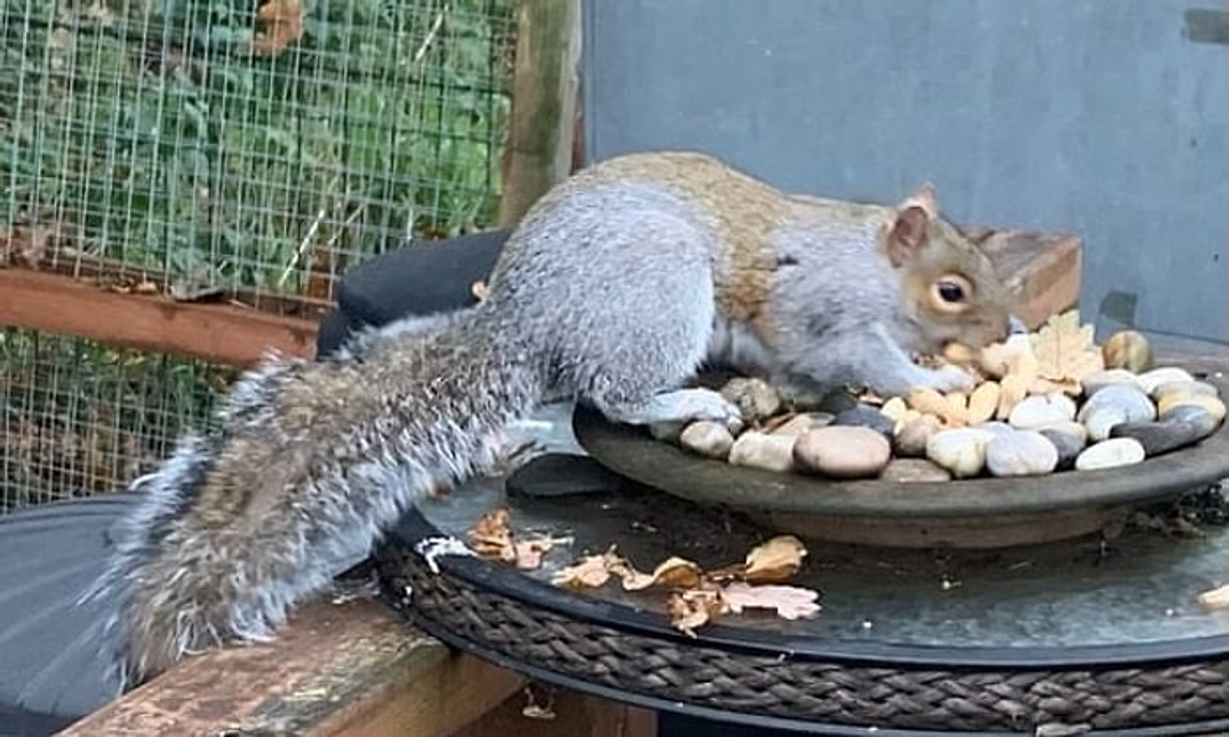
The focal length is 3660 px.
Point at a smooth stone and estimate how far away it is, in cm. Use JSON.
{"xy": [1163, 434], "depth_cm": 156.5}
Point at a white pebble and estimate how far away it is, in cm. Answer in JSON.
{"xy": [1110, 453], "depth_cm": 154.3}
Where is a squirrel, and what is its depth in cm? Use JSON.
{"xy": [531, 348], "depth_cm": 165.9}
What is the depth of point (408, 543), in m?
1.590
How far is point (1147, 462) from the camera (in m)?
1.539
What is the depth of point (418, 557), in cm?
157.7
